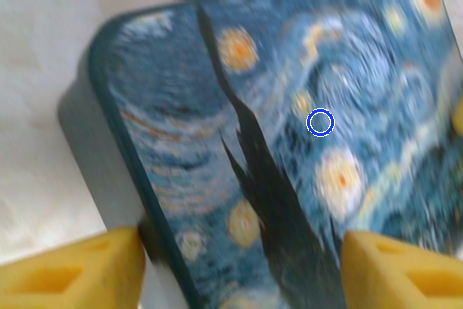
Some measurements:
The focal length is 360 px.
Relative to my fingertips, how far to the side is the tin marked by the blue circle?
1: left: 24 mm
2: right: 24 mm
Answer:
2
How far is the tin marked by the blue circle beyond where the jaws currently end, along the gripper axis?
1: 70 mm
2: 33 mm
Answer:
2
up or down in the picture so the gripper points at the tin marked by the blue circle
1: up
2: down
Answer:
1
